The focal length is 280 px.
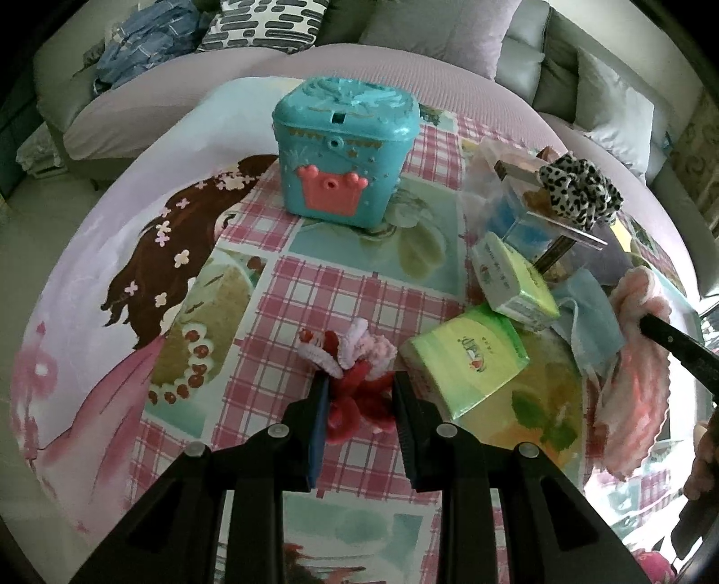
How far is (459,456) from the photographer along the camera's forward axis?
6.4 cm

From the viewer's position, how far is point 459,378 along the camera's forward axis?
125 mm

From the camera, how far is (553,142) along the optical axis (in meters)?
0.394

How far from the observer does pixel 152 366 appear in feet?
0.412

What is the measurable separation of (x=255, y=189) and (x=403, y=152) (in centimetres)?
12.4

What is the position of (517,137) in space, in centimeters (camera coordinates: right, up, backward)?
(27.6, 29.7, -35.0)

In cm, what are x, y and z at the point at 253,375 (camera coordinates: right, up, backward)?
(-5.5, -3.5, -13.4)

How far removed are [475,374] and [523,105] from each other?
0.803 metres

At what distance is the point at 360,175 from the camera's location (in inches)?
5.58

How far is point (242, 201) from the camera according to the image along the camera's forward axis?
186 mm

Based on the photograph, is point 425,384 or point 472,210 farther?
point 472,210

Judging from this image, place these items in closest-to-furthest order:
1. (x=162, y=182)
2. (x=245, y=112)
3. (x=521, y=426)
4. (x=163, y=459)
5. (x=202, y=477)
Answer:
(x=202, y=477)
(x=163, y=459)
(x=521, y=426)
(x=162, y=182)
(x=245, y=112)

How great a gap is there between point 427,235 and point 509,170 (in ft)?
0.261

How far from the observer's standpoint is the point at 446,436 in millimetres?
73

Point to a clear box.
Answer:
[535,216]

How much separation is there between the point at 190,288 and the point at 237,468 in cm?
12.5

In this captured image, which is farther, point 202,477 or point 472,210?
point 472,210

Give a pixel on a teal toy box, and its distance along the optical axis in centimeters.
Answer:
(346,148), 12.5 centimeters

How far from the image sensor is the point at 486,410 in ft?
0.464
